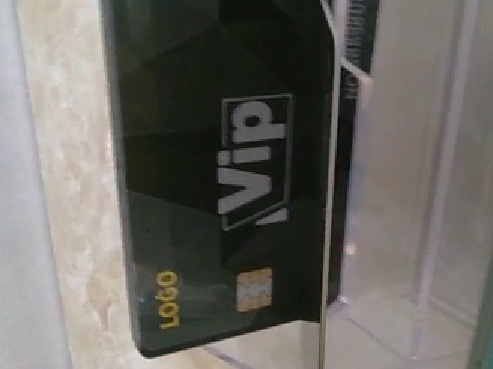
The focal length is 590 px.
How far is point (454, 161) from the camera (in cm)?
15.6
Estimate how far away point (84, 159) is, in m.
0.31
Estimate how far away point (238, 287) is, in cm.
13.5
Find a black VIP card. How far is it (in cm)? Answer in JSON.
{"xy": [218, 35], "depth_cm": 10.9}
